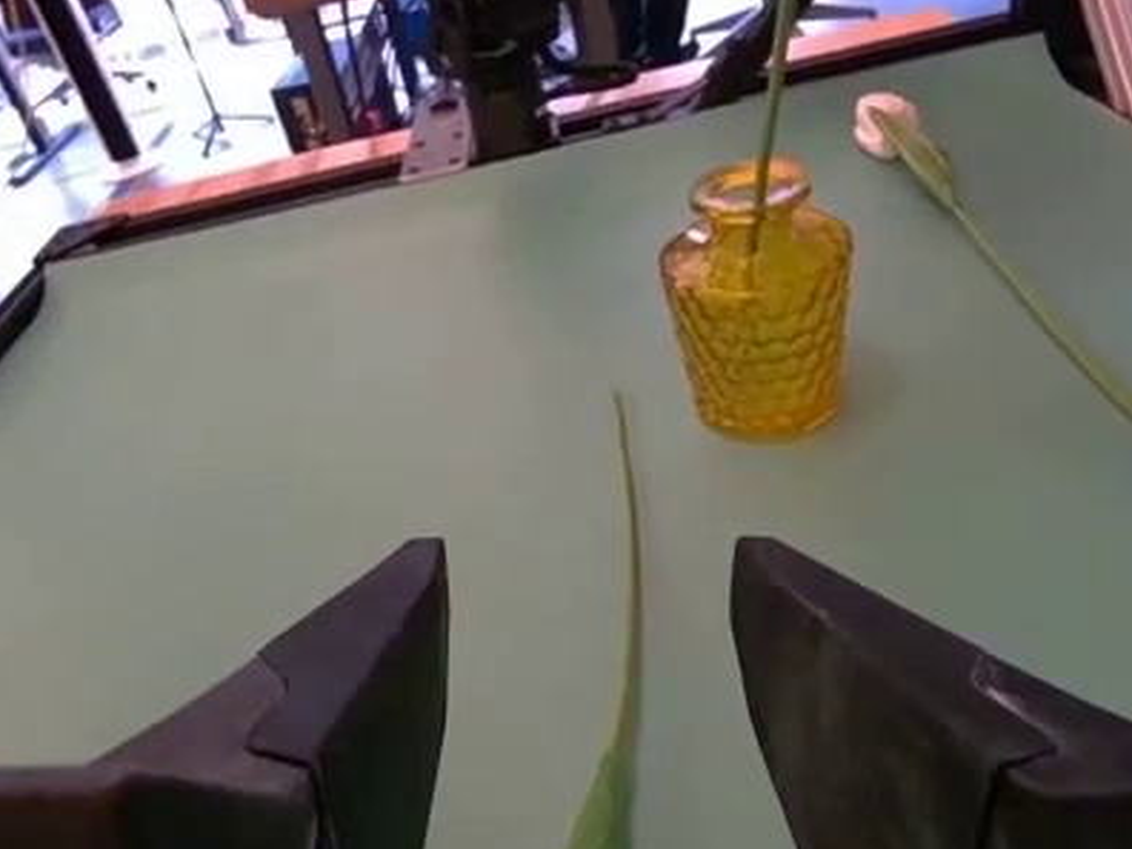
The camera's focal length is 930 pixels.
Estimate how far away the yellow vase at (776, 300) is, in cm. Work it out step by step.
True size ≈ 6.6 cm
Opposite edges: (670, 300), (847, 300)
Size in the image = 847 − 670 = 177 px
Depth = focal length × true size ÷ size in the image = 930 × 6.6 ÷ 177 = 34.7 cm
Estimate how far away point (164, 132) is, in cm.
367.8
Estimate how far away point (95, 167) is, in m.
3.736
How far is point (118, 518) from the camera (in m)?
0.437
